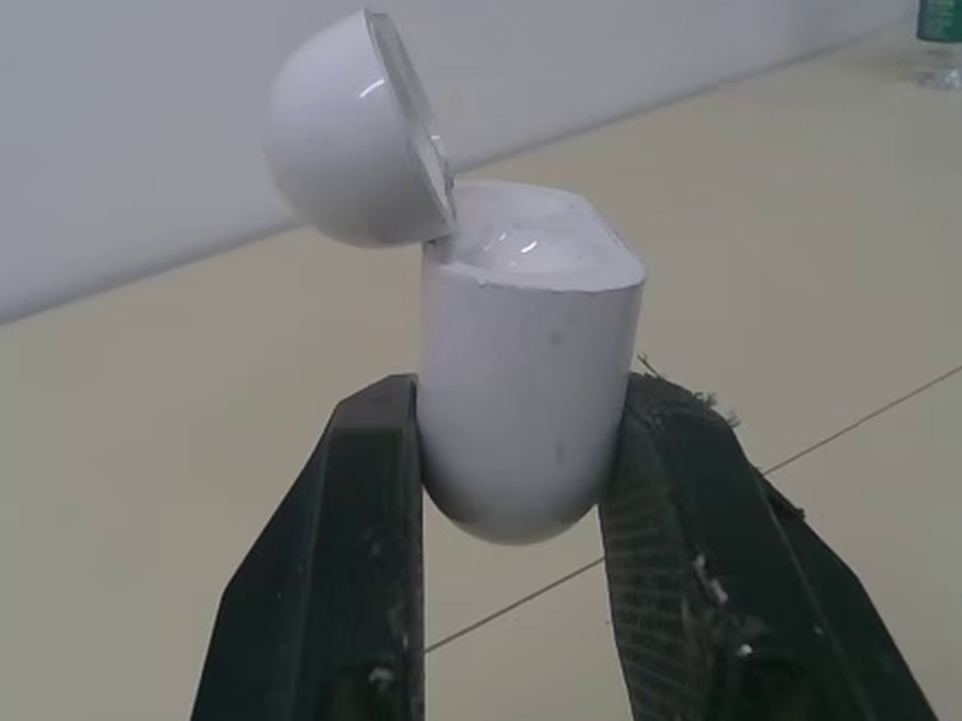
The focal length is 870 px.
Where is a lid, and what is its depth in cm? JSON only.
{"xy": [358, 163], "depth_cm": 7.1}
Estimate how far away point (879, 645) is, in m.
0.062
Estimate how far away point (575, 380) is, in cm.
7.7
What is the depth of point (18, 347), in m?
0.526
